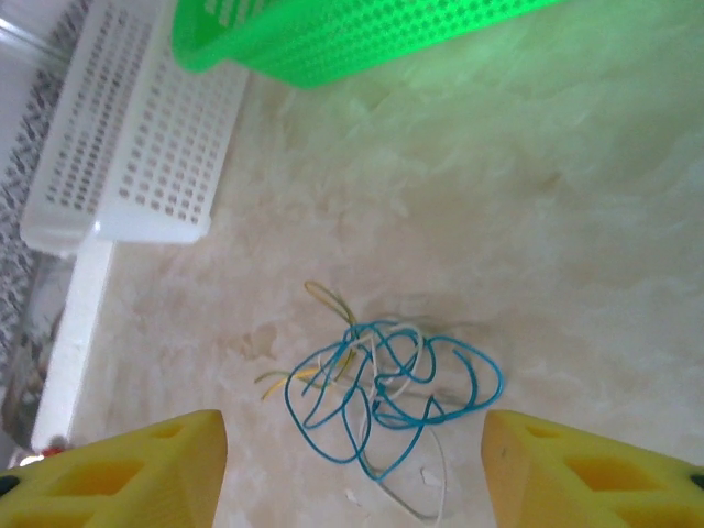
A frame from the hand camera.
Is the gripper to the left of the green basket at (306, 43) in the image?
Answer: no
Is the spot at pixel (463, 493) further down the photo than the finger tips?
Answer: yes
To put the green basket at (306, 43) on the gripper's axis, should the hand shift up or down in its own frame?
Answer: up
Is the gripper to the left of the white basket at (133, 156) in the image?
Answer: no
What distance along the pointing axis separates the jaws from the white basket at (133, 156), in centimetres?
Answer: 26.0 cm
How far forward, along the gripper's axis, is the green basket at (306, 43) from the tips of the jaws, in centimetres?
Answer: 23.1 cm
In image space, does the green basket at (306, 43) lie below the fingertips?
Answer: no
